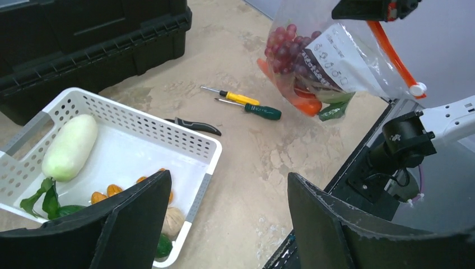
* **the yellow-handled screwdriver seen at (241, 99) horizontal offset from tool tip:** right: 1 centimetre
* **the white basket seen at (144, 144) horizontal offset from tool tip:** left: 18 centimetres
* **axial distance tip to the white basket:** 22 centimetres
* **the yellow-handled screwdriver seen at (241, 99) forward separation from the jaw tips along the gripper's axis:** 36 centimetres
